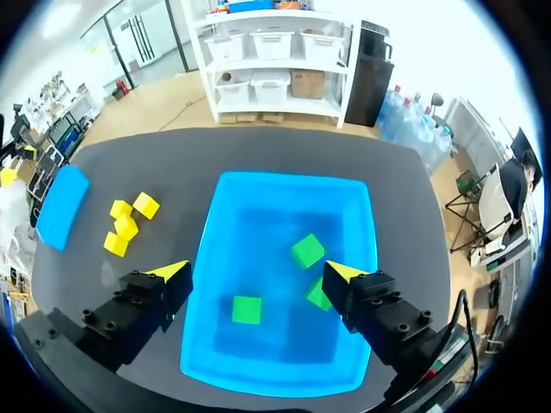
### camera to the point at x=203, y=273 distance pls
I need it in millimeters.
161 mm.

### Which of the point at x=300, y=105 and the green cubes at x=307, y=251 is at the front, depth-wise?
The green cubes at x=307, y=251.

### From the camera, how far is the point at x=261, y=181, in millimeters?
199 mm.

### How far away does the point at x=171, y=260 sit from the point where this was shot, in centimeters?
23.0 cm.

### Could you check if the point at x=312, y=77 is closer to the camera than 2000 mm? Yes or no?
Yes.

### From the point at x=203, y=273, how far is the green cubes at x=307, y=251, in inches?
4.4 in.

